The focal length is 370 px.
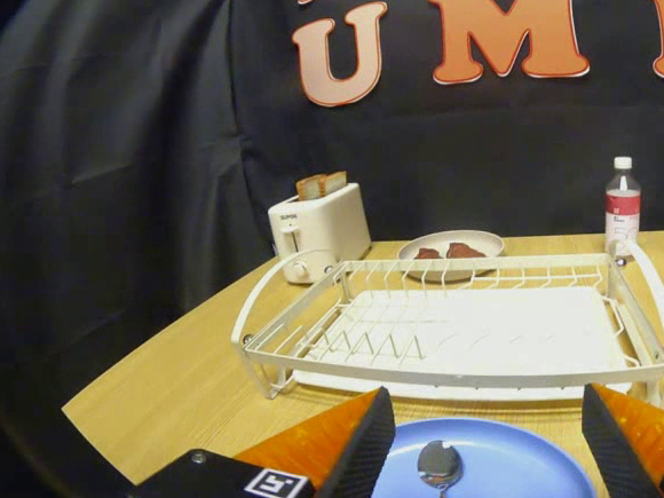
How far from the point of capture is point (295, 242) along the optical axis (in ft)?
2.202

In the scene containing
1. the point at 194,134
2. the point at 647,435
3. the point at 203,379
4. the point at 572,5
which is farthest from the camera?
the point at 194,134

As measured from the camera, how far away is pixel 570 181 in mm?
665

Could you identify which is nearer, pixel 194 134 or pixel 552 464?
pixel 552 464

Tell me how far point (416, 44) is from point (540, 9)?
0.997ft

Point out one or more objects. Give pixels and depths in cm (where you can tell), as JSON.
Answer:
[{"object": "water bottle", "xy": [622, 210]}, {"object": "white wire dish rack", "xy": [456, 327]}, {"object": "white toaster", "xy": [319, 230], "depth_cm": 65.6}, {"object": "wooden table", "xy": [198, 385], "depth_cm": 43.4}]

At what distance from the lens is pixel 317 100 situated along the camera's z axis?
0.945 m

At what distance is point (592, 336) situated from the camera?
0.324 metres

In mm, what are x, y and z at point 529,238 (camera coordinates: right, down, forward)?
(399, -24, 688)

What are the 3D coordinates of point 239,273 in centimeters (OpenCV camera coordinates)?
(-27.9, 7.9, 109.5)

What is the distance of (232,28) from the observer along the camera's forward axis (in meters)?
0.975

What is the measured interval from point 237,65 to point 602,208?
3.639 ft

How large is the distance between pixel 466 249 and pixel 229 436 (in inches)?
21.41

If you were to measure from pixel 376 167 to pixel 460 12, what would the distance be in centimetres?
48.5

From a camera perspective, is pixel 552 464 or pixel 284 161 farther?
pixel 284 161

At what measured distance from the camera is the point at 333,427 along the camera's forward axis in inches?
4.72

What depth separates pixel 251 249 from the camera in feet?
3.676

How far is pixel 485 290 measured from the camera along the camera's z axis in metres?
0.502
